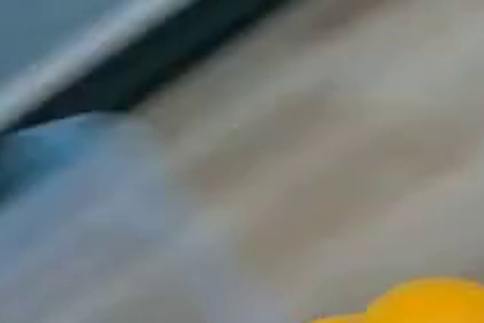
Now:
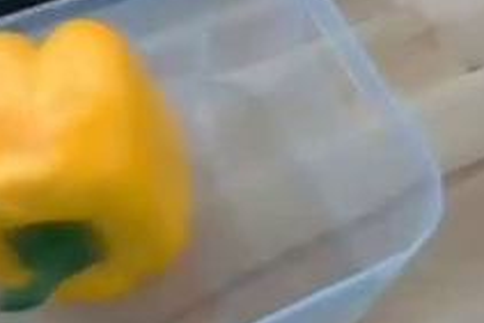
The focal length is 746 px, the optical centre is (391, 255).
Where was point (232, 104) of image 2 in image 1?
[188, 266]
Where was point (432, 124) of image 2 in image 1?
[399, 253]
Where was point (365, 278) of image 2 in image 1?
out of view
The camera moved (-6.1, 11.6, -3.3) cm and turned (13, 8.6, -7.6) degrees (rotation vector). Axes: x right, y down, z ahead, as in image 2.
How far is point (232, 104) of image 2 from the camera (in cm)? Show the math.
Match in image 1: (188, 266)
Lens distortion: small
Without the rotation = (188, 266) rotated by (-13, -8.6, 7.6) degrees = (43, 407)
Parallax in y = 407 - 104 = 303 px
Pixels from centre = 407 - 255 = 152 px
Depth = (focal length × move down - pixels from centre × move ahead) / parallax = (746 × 11.6 - 152 × (-3.3)) / 303 = (8653.6 - (-501.6)) / 303 = 9155.2 / 303 = 30.2 cm
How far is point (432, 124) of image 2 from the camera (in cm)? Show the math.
Match in image 1: (399, 253)
Lens distortion: small
Without the rotation = (399, 253) rotated by (-13, -8.6, 7.6) degrees = (274, 419)
Parallax in y = 419 - 124 = 295 px
Pixels from centre = 419 - 255 = 164 px
Depth = (focal length × move down - pixels from centre × move ahead) / parallax = (746 × 11.6 - 164 × (-3.3)) / 295 = (8653.6 - (-541.2)) / 295 = 9194.8 / 295 = 31.2 cm
